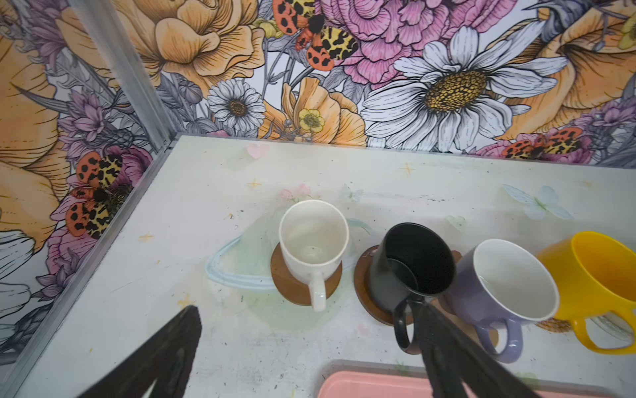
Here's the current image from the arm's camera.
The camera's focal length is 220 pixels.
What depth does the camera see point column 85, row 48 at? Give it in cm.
Approximately 37.0 cm
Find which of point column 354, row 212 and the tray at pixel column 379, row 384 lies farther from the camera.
Point column 354, row 212
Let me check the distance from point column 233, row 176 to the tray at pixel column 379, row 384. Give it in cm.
Approximately 39.2 cm
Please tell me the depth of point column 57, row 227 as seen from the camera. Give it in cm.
Approximately 34.8 cm
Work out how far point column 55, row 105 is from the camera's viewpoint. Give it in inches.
Approximately 13.1 in
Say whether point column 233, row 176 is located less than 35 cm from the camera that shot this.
No
